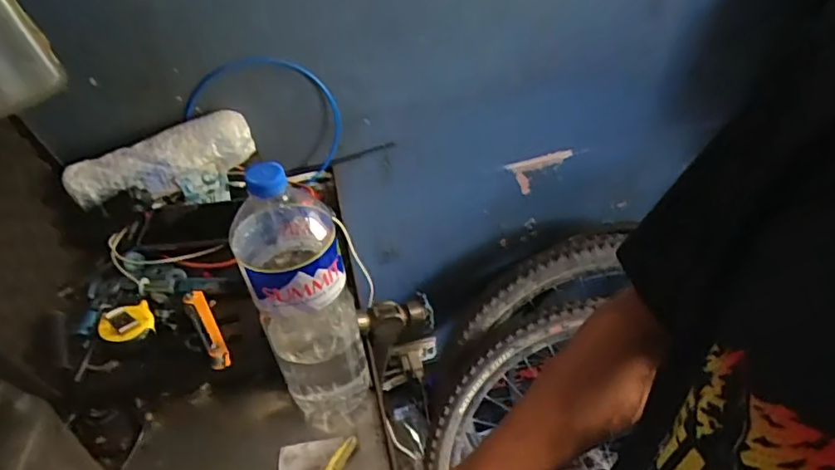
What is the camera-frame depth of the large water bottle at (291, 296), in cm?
54.8
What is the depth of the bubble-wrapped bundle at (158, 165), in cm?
80.3
